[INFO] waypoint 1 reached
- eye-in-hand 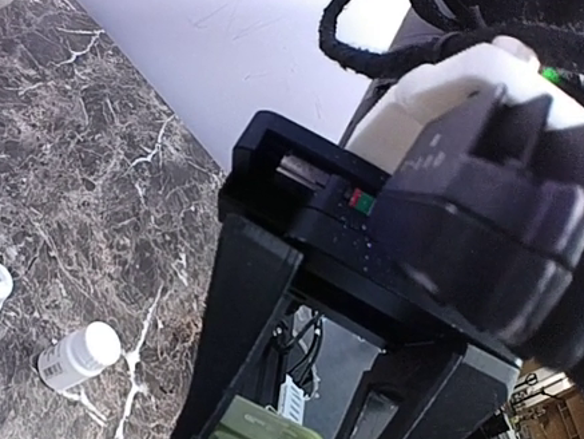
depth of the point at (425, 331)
Somewhere near 0.121m.
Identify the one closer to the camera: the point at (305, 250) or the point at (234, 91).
The point at (305, 250) is the nearer one.
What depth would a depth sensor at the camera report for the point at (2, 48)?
Somewhere near 0.397m.
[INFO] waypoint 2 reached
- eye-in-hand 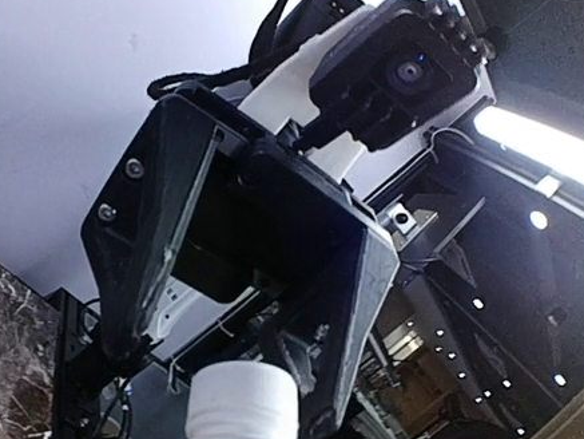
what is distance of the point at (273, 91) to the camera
The depth is 0.174m.
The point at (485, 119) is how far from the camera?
Around 0.769m.
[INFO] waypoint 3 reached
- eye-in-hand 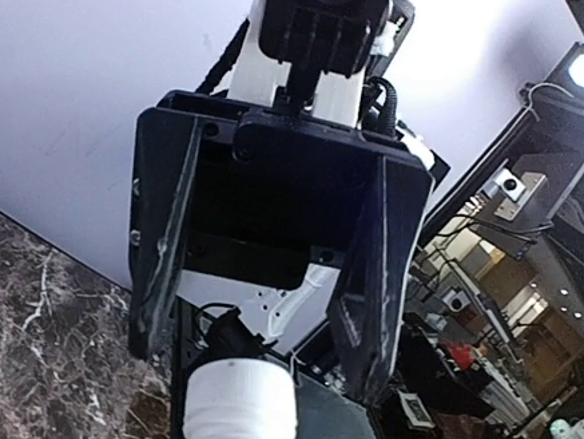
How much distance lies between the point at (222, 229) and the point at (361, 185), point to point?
Looks like 0.056m.
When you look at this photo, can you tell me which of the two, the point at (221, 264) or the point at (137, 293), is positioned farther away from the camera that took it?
The point at (221, 264) is more distant.
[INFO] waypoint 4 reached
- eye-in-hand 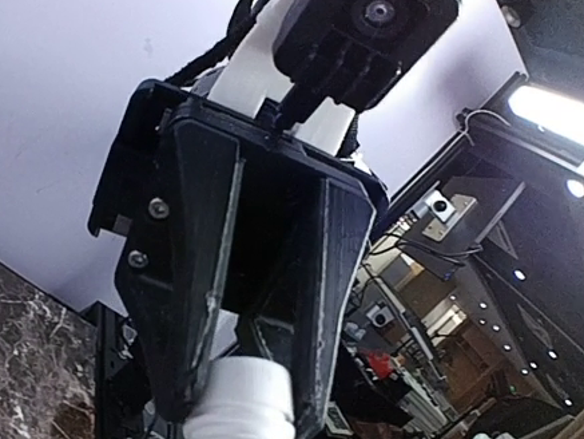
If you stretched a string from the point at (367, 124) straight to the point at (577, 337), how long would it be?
Estimated: 4.943m.
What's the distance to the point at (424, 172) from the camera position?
Somewhere near 0.861m.
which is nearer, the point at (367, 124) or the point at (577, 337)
The point at (367, 124), it seems.
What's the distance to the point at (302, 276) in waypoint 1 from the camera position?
Around 0.145m.
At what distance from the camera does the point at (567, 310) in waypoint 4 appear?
Roughly 4.455m from the viewpoint.
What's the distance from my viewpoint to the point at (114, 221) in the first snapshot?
It's roughly 0.423m from the lens.
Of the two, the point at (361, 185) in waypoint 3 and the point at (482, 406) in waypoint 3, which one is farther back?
The point at (482, 406) in waypoint 3, I'd say.
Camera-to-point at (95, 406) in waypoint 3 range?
0.467m.
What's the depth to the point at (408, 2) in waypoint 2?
I'd say 0.121m.
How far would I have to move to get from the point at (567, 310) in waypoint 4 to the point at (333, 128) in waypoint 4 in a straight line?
My estimate is 5.377m.
